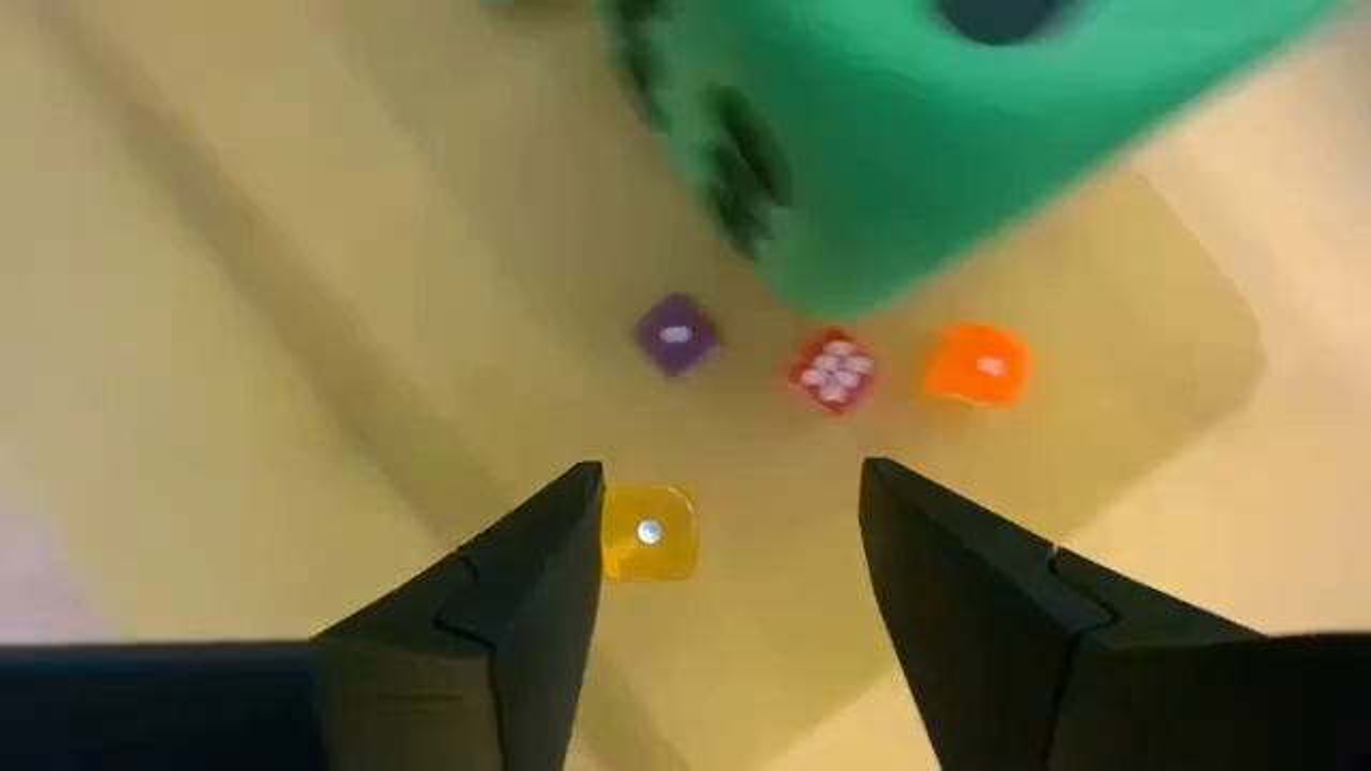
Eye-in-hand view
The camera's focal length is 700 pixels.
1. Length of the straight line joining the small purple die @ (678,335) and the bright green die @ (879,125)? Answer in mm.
Around 76 mm
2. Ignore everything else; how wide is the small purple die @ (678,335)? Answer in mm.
Around 14 mm
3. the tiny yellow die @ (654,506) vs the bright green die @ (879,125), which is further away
The tiny yellow die
